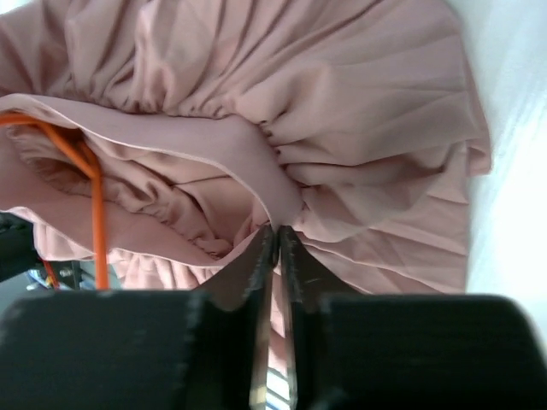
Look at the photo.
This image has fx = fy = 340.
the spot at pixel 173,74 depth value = 7.3 inches
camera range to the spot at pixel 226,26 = 7.2 inches
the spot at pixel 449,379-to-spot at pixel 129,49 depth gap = 6.7 inches
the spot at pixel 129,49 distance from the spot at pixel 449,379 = 9.2 inches
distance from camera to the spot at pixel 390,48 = 6.4 inches
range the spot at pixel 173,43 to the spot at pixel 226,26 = 1.2 inches
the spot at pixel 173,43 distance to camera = 7.0 inches
